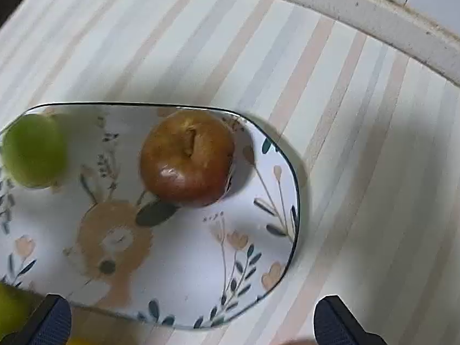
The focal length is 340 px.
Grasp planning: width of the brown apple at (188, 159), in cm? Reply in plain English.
Around 5.7 centimeters across.

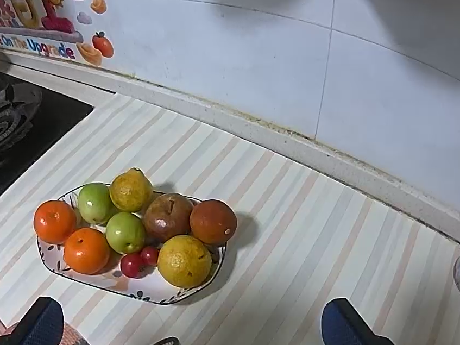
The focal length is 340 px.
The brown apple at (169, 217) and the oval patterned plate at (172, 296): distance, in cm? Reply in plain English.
The distance is about 9.6 centimeters.

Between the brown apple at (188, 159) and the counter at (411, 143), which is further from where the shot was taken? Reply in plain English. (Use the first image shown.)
It's the counter.

